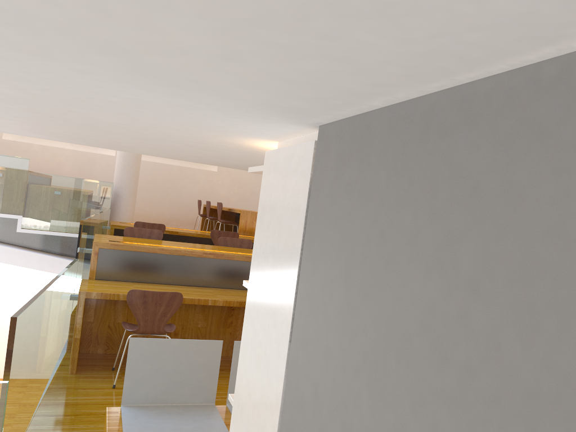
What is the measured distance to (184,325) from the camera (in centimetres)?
436

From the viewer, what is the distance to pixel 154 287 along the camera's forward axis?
4109 millimetres

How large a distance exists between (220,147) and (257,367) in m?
0.76

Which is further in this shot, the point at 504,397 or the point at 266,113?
the point at 266,113

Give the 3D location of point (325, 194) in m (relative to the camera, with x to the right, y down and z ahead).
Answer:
(0.07, -0.04, 0.96)

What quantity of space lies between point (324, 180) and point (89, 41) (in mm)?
492

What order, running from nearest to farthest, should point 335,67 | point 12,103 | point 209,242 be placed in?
point 335,67, point 12,103, point 209,242

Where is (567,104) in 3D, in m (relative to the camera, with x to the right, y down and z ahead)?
(0.27, -0.11, 0.47)

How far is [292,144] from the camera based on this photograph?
4.09 feet

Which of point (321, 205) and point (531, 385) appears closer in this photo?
point (531, 385)

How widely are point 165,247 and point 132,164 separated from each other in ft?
16.3

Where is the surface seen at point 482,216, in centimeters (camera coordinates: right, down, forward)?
(22, 0, 56)

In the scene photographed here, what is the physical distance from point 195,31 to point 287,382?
2.41 feet

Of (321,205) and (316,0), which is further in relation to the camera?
(321,205)

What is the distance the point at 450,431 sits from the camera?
22.4 inches

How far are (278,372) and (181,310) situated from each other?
3411 mm

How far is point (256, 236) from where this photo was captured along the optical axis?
136cm

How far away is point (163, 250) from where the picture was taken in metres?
4.30

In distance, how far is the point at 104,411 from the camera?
3.07 metres

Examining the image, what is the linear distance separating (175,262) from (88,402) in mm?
1442

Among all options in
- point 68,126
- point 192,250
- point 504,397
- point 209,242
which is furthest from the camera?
point 209,242

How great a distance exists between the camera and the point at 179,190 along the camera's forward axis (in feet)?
36.2

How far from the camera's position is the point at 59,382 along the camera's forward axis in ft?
11.2
